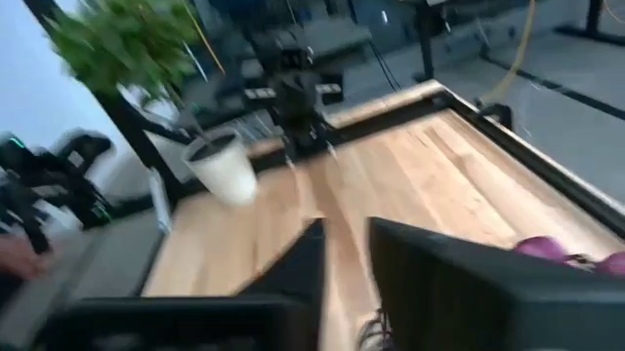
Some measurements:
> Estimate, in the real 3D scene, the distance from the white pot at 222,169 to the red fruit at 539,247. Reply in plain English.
The white pot at 222,169 and the red fruit at 539,247 sit about 21.6 inches from each other.
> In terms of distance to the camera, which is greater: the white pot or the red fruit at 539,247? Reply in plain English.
Depth comparison of the white pot and the red fruit at 539,247: the farther is the white pot.
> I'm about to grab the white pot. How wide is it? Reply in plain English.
The real width of the white pot is roughly 4.5 inches.
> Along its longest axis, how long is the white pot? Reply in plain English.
The overall length of the white pot works out to 6.9 inches.
